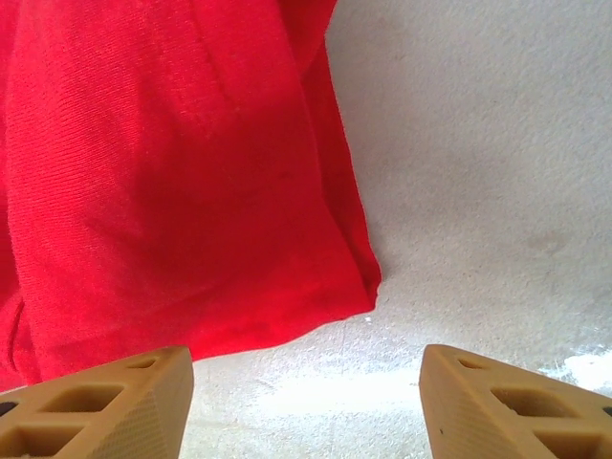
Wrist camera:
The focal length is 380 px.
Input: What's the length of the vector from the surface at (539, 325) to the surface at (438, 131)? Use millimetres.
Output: 67
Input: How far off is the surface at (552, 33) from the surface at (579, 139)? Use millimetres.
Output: 30
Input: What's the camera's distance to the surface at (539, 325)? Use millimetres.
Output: 114
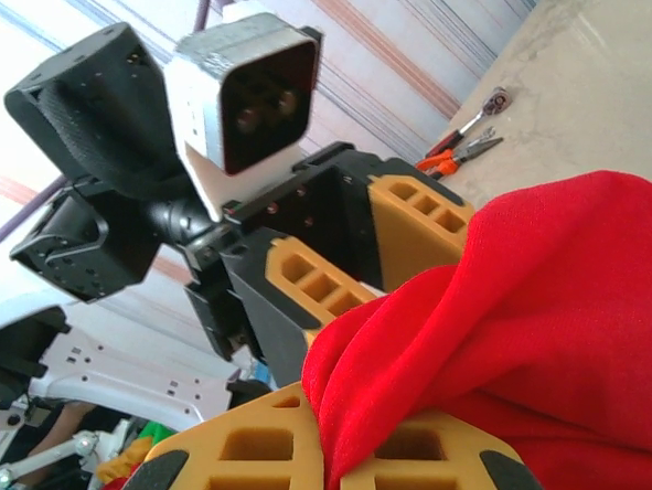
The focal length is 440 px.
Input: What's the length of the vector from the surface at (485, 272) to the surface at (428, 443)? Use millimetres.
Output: 30
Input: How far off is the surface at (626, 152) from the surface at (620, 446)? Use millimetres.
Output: 419
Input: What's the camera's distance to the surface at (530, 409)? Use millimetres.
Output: 83
